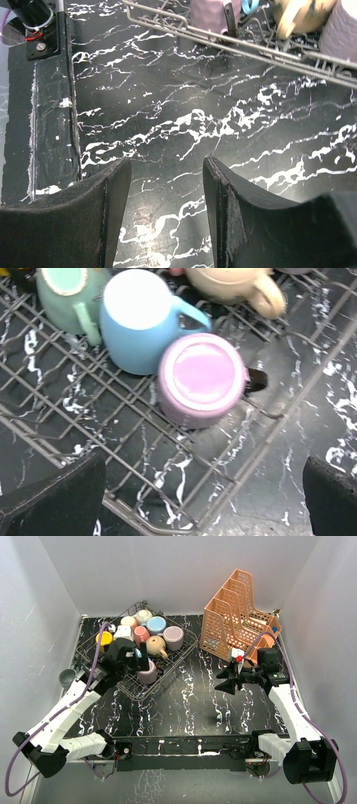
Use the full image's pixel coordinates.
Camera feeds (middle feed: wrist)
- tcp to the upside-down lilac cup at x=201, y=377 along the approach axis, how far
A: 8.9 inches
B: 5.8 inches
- B
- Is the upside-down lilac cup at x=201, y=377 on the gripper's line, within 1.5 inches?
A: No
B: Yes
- A
